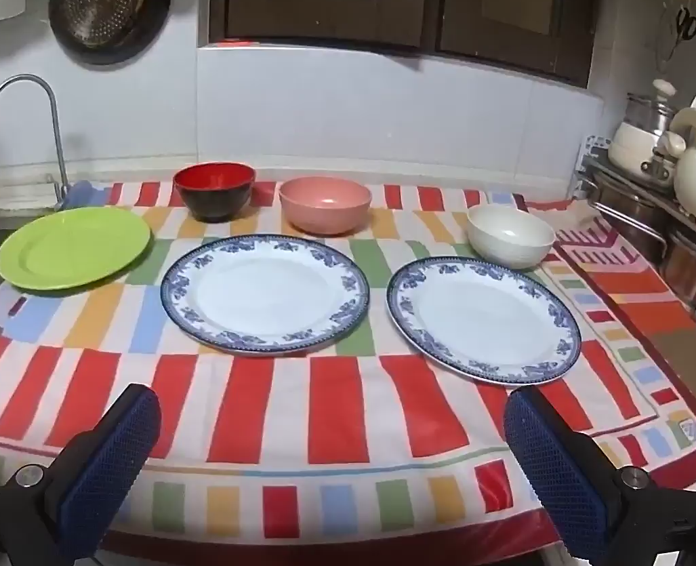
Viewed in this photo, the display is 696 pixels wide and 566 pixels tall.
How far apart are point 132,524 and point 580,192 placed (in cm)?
82.0

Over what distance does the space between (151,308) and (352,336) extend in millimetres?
194

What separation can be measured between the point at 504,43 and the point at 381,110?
27.8cm

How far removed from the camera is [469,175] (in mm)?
682

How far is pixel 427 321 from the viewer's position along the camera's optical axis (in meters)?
0.387

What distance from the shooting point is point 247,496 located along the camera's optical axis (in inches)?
8.94

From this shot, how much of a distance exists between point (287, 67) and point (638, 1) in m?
0.680

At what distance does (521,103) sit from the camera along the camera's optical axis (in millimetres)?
623

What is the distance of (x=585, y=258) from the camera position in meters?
0.558

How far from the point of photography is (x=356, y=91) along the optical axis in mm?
593

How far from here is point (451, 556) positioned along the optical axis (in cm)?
21.3

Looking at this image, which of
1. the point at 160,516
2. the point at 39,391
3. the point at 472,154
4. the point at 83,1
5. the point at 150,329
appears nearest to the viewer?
the point at 160,516

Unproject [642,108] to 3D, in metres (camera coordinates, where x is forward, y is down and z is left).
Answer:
(0.523, -0.282, -0.496)

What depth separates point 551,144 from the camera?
2.197ft

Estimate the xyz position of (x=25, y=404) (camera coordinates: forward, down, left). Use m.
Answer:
(0.246, 0.100, 0.252)

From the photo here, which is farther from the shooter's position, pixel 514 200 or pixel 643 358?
pixel 514 200

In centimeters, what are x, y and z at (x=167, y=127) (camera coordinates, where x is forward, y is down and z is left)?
(58.3, -24.3, 28.5)

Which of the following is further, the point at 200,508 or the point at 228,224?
the point at 228,224

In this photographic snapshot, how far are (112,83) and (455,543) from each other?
0.715 m

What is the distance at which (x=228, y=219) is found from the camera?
0.545 meters

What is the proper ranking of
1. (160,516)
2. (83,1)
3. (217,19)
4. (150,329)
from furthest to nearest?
(217,19) > (83,1) > (150,329) > (160,516)

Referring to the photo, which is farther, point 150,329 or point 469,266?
point 469,266

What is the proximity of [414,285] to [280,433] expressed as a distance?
22.0 cm
